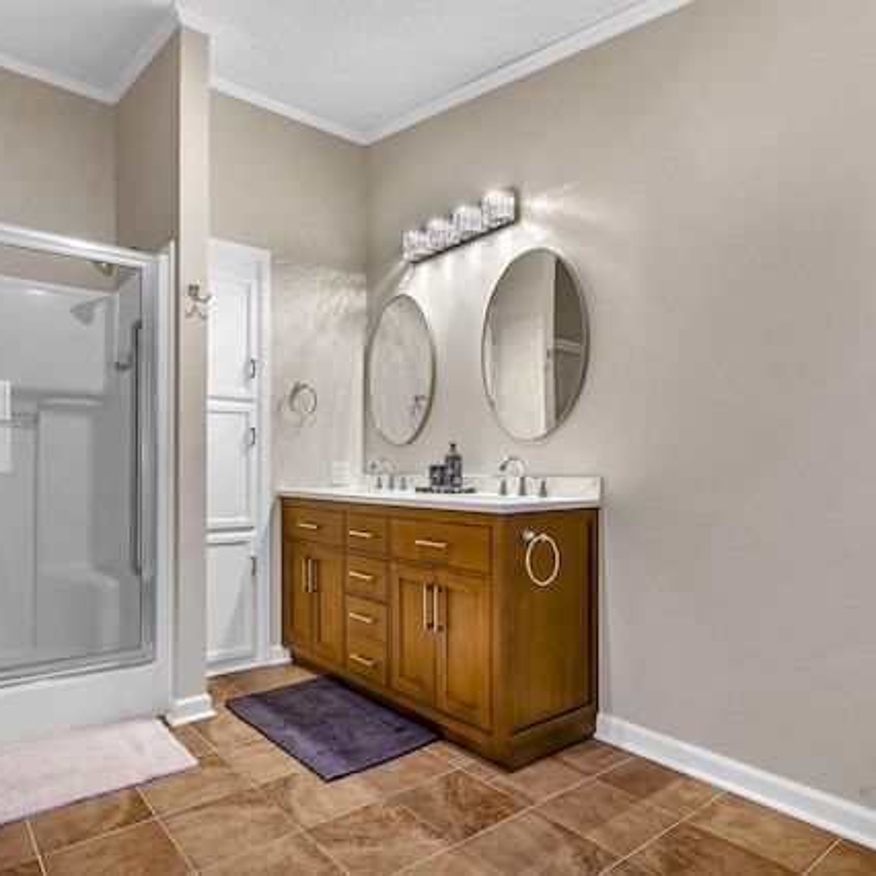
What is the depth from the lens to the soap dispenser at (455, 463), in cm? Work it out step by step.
Opposite edges: (453, 441), (454, 491)
Actual size parallel to the image plane: about 22.3 cm
Size in the image = sqrt((454 - 453)^2 + (491 - 441)^2) = 50 px
Focal length: about 710 px
Depth = focal length * actual size / size in the image = 710 * 22.3 / 50 = 316.7 cm
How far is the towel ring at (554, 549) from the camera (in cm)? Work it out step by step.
Opposite edges: (540, 531), (545, 588)
Actual size parallel to the image plane: about 19.6 cm
Size in the image = sqrt((545 - 540)^2 + (588 - 531)^2) = 57 px
Depth = focal length * actual size / size in the image = 710 * 19.6 / 57 = 244.1 cm
